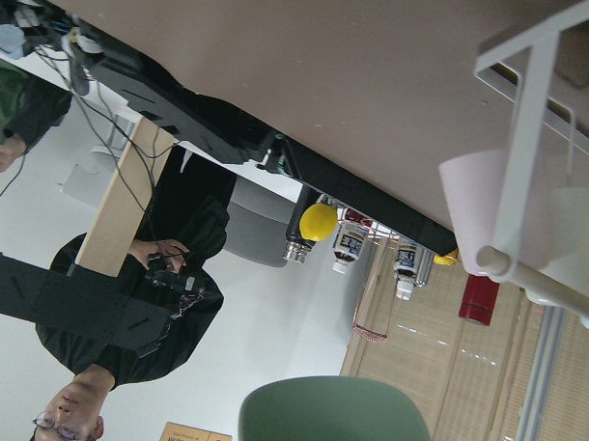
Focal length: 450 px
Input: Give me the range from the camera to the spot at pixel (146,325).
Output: 44.3 inches
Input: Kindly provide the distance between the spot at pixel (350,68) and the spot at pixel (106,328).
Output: 36.2 inches
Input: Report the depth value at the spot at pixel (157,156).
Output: 44.5 inches
